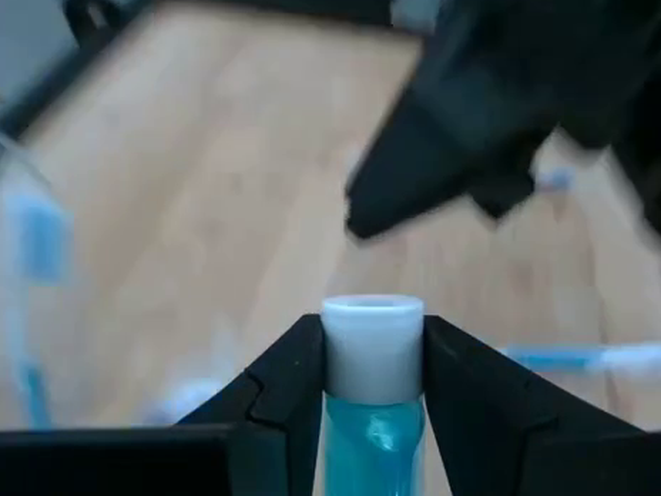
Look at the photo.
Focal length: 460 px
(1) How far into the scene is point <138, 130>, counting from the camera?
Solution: I'd estimate 41 cm.
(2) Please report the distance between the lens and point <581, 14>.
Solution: 12 cm or so.
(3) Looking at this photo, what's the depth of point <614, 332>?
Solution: 31 cm or so.
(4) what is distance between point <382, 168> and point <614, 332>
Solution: I'd say 26 cm.
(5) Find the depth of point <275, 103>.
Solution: Around 44 cm.
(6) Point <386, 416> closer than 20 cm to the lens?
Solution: yes
